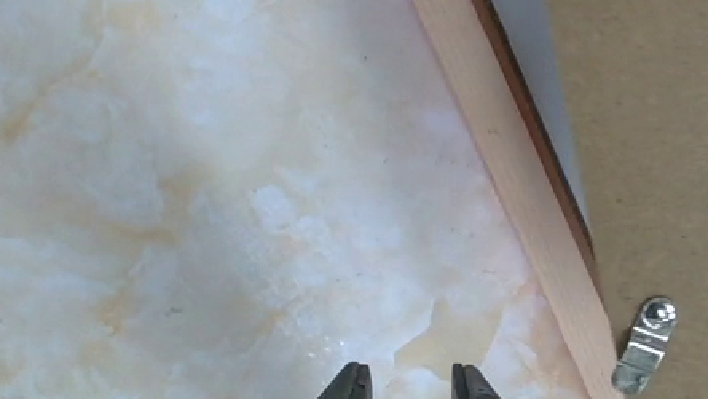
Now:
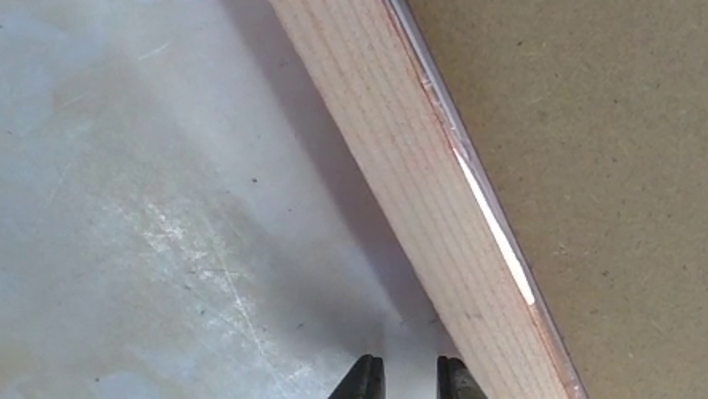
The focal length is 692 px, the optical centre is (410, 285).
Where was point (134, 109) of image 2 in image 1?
[300, 9]
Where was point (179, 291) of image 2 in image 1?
[313, 130]
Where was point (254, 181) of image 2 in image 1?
[365, 58]
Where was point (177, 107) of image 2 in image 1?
[325, 9]
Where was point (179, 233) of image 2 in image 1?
[317, 91]
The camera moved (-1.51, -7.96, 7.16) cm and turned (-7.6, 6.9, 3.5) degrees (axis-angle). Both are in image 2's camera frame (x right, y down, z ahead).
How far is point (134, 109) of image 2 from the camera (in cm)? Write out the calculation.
Match in image 1: (300, 9)
Lens distortion: small
With the camera's turn undone = (300, 9) rotated by (7.6, -6.9, -3.5) degrees = (181, -104)
Shift in y = -104 - 109 = -213 px
Pixels from centre = -104 - 285 = -389 px
Depth = (focal length * move down - pixels from centre * move ahead) / shift = (692 * (-7.96) - (-389) * 7.16) / (-213) = (-5508.32 - (-2785.24)) / (-213) = -2723.08 / (-213) = 12.8 cm
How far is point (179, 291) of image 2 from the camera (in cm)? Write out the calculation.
Match in image 1: (313, 130)
Lens distortion: small
With the camera's turn undone = (313, 130) rotated by (7.6, -6.9, -3.5) degrees = (207, 34)
Shift in y = 34 - 291 = -257 px
Pixels from centre = 34 - 285 = -251 px
Depth = (focal length * move down - pixels from centre * move ahead) / shift = (692 * (-7.96) - (-251) * 7.16) / (-257) = (-5508.32 - (-1797.16)) / (-257) = -3711.16 / (-257) = 14.4 cm
